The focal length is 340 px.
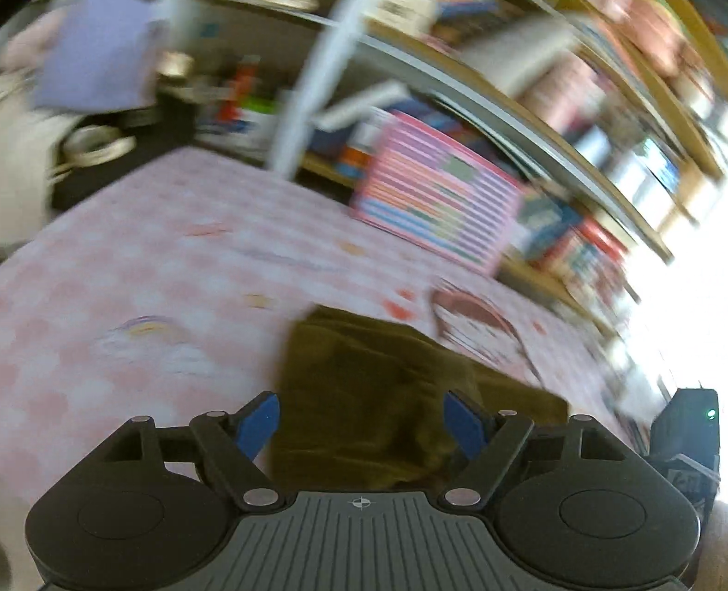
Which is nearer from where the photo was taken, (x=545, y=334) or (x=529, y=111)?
(x=529, y=111)

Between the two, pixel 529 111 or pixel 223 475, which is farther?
pixel 529 111

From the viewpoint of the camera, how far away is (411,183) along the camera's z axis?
0.590 meters

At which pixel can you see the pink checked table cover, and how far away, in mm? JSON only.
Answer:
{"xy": [146, 290], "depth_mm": 267}

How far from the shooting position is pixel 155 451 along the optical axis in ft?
0.223

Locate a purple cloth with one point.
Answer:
[94, 55]

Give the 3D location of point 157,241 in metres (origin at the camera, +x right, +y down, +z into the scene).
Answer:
(-0.222, -0.061, 0.320)

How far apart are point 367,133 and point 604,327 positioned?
0.790m

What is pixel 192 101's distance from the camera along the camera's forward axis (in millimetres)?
565

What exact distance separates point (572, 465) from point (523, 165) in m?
0.667

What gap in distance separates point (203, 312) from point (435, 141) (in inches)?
19.85

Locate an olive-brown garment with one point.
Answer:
(385,391)

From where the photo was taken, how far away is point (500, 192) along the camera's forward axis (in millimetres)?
637

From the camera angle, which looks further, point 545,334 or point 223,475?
point 545,334

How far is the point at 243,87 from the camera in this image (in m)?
0.515

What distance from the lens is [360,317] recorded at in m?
0.334

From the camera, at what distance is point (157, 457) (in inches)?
2.56

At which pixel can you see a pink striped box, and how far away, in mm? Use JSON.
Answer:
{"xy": [435, 216], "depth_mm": 616}

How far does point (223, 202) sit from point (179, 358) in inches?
10.81

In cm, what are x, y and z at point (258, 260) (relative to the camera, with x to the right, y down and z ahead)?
(-12.0, -4.0, 37.6)

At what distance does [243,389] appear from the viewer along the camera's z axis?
0.806 feet
